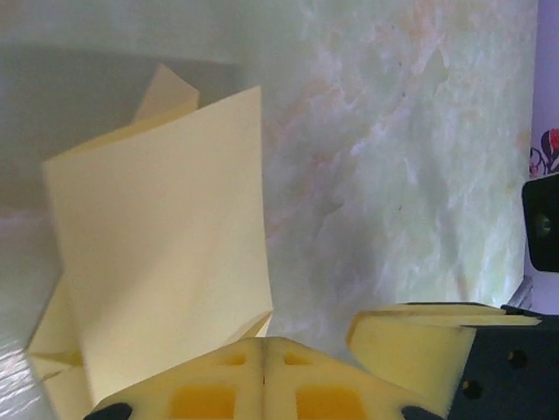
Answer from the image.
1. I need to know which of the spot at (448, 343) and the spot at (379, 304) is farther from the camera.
The spot at (379, 304)
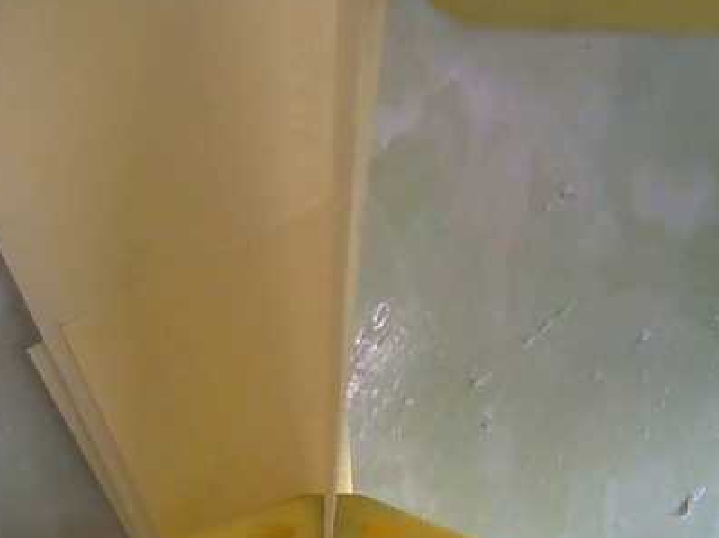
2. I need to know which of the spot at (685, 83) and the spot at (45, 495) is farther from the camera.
The spot at (685, 83)
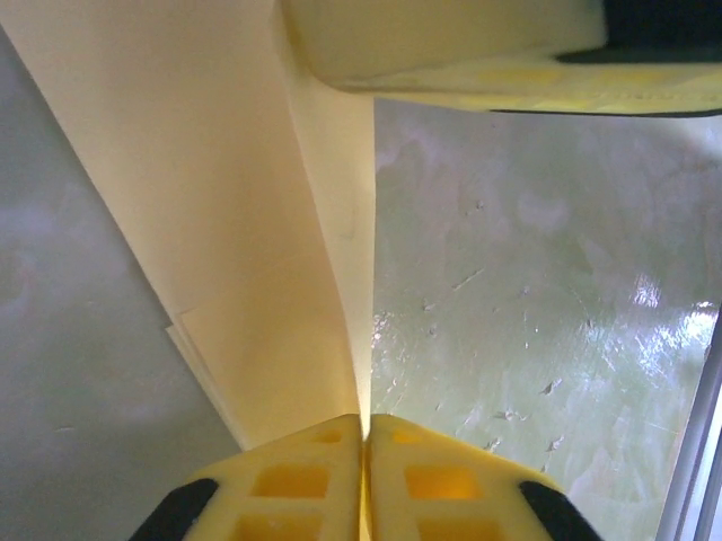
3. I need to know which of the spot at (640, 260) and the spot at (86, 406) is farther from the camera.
The spot at (640, 260)
